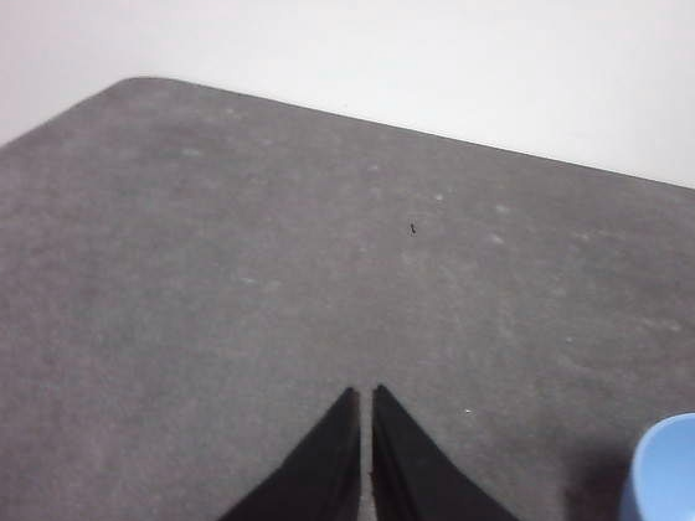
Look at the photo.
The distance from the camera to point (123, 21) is 67 cm.
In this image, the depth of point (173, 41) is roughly 68 cm.
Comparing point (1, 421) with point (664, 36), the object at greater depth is point (664, 36).
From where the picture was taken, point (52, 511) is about 22 cm away.
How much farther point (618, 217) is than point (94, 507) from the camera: 38 cm.
